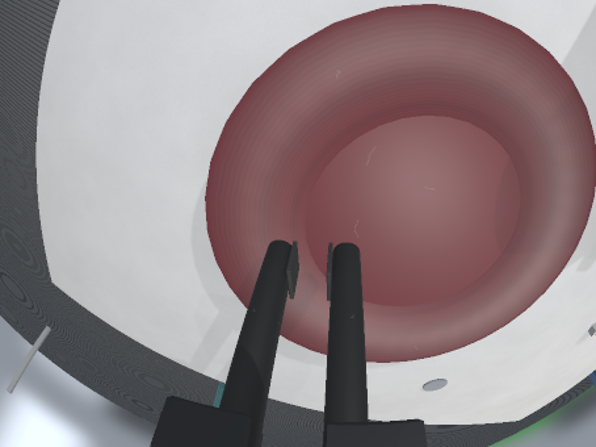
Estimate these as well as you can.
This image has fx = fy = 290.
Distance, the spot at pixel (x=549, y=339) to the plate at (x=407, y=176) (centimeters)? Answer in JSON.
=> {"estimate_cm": 21.9}
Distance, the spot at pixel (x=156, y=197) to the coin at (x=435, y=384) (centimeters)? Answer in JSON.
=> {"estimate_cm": 24.3}
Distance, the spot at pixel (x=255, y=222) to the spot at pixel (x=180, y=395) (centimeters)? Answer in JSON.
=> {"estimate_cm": 254.1}
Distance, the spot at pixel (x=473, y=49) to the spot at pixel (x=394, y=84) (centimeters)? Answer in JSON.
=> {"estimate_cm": 2.9}
